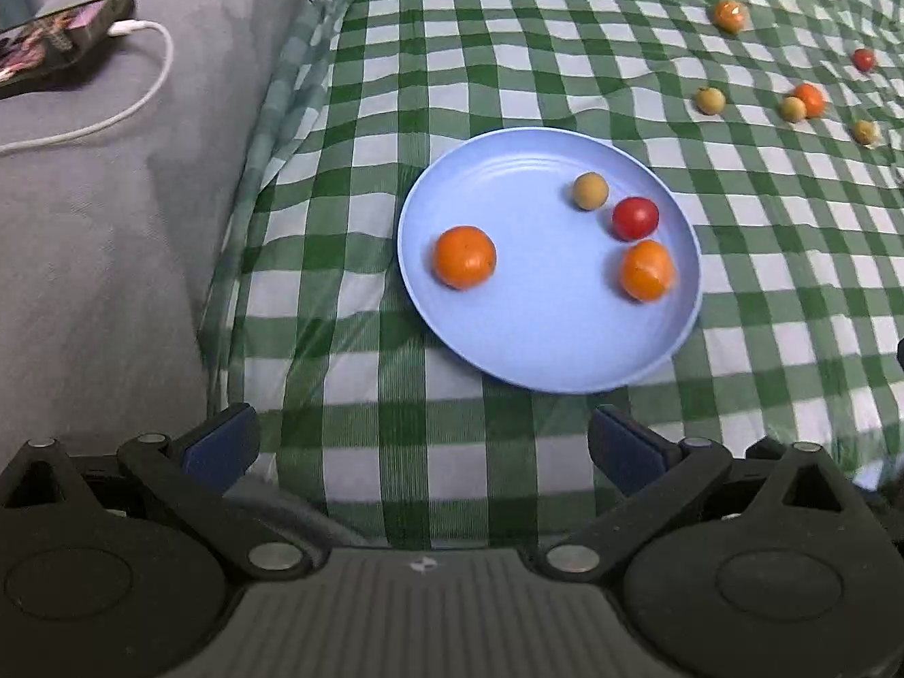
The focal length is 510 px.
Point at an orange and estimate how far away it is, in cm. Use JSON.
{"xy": [465, 257], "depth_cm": 29.7}
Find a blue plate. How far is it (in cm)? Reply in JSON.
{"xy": [552, 321], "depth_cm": 30.3}
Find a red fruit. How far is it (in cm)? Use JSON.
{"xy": [636, 217], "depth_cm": 31.5}
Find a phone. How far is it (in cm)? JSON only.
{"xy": [50, 51], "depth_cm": 20.6}
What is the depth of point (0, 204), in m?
0.17
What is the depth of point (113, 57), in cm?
22.6
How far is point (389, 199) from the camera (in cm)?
34.1
